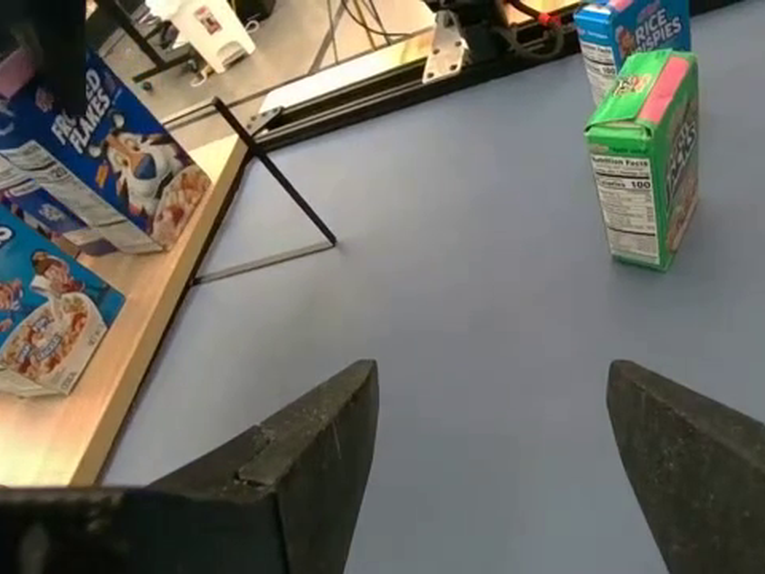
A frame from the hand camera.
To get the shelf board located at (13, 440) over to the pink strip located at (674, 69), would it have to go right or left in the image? right
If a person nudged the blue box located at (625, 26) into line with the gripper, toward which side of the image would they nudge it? left
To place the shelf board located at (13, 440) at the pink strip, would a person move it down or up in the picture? up
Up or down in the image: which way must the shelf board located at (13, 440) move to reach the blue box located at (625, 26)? up
